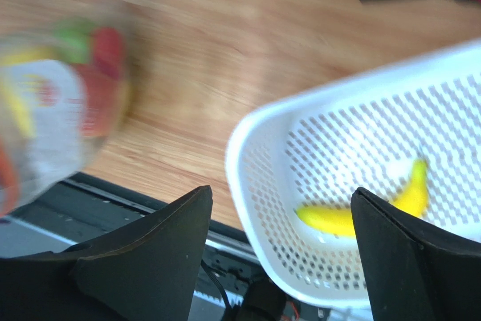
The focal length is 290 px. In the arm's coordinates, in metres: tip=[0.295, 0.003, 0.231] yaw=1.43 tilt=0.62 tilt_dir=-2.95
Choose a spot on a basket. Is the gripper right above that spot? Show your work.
Basket: at (467, 120)
Where the gripper would land: (321, 122)
Gap right in the picture ≈ 0.156 m
Gap up in the picture ≈ 0.008 m
Picture right, in the arm's axes = (cos(yaw), sin(yaw)) = (cos(1.43), sin(1.43)) = (0.140, 0.990)
Picture up, in the arm's axes = (-sin(yaw), cos(yaw)) = (-0.990, 0.140)
Move = gap right × picture right + gap up × picture up = 0.156 × (0.140, 0.990) + 0.008 × (-0.990, 0.140) = (0.014, 0.156) m
Goal = tip + move = (0.295, 0.003) + (0.014, 0.156) = (0.309, 0.159) m
Length of the move = √(0.014² + 0.156²) = 0.157 m
Lined up (within 0.02 m)? 0.157 ≥ 0.02, so no
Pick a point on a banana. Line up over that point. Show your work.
Banana: at (335, 220)
Where the gripper would land: (321, 122)
Gap right in the picture ≈ 0.024 m
Gap up in the picture ≈ -0.117 m
Picture right, in the arm's axes = (cos(yaw), sin(yaw)) = (cos(1.43), sin(1.43)) = (0.140, 0.990)
Picture up, in the arm's axes = (-sin(yaw), cos(yaw)) = (-0.990, 0.140)
Move = gap right × picture right + gap up × picture up = 0.024 × (0.140, 0.990) + (-0.117) × (-0.990, 0.140) = (0.119, 0.007) m
Goal = tip + move = (0.295, 0.003) + (0.119, 0.007) = (0.414, 0.010) m
Length of the move = √(0.119² + 0.007²) = 0.119 m
Lined up before the move (within 0.02 m)? 0.119 ≥ 0.02, so no
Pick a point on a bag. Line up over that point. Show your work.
Bag: at (59, 100)
Where the gripper would land: (321, 122)
Gap right in the picture ≈ -0.222 m
Gap up in the picture ≈ 0.037 m
Picture right, in the arm's axes = (cos(yaw), sin(yaw)) = (cos(1.43), sin(1.43)) = (0.140, 0.990)
Picture up, in the arm's axes = (-sin(yaw), cos(yaw)) = (-0.990, 0.140)
Move = gap right × picture right + gap up × picture up = -0.222 × (0.140, 0.990) + 0.037 × (-0.990, 0.140) = (-0.068, -0.215) m
Goal = tip + move = (0.295, 0.003) + (-0.068, -0.215) = (0.227, -0.212) m
Length of the move = √((-0.068)² + (-0.215)²) = 0.225 m
Lined up before the move (within 0.02 m)? 0.225 ≥ 0.02, so no
